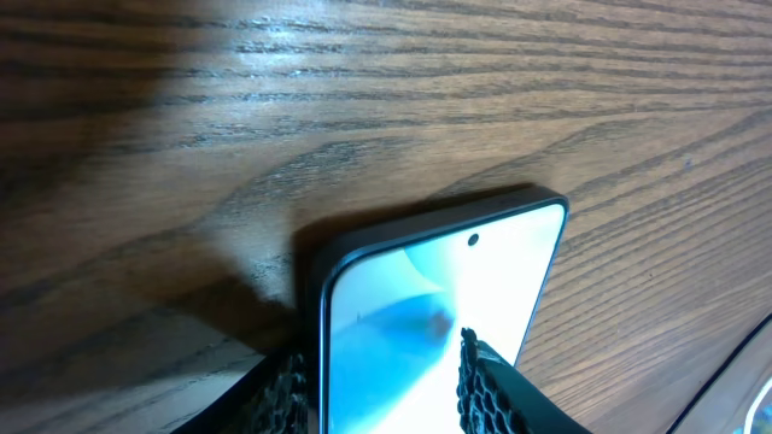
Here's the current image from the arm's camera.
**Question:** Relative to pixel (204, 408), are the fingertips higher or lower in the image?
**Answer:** higher

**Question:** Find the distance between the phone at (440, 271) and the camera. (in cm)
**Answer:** 9.0

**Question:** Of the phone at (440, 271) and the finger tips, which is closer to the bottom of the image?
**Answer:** the finger tips

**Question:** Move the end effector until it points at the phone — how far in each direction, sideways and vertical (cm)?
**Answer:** right 1.3, up 2.1

